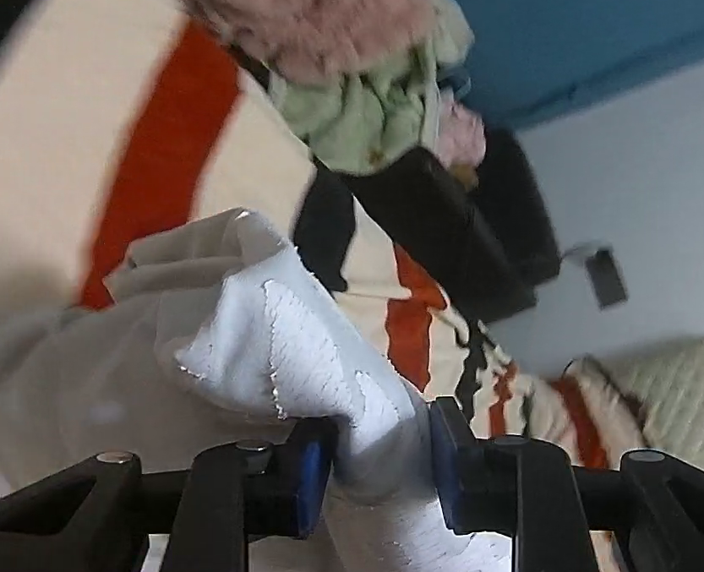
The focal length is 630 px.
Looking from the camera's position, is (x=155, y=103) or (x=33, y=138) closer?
(x=33, y=138)

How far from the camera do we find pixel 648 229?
1.734 metres

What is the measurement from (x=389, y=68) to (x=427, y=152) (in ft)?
0.686

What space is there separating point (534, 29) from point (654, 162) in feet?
1.859

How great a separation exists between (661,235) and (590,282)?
0.855 ft

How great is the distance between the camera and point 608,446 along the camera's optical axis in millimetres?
1244

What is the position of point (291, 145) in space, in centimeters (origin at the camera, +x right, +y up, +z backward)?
(-6.5, 14.7, -65.5)

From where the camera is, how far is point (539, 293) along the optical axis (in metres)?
1.846

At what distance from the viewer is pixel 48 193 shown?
1.165ft

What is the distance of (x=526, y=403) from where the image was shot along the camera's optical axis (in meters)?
1.257

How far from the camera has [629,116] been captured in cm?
193.3

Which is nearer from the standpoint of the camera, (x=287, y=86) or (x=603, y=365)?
(x=287, y=86)

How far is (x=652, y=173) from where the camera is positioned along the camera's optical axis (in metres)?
1.799

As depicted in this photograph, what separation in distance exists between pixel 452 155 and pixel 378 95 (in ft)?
1.183

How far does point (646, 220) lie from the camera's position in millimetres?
1751

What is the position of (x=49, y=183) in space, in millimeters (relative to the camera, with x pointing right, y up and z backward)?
(-188, 62, -357)

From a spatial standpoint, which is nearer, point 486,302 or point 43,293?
point 43,293

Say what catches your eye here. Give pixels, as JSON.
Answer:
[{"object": "garment", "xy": [283, 353]}]
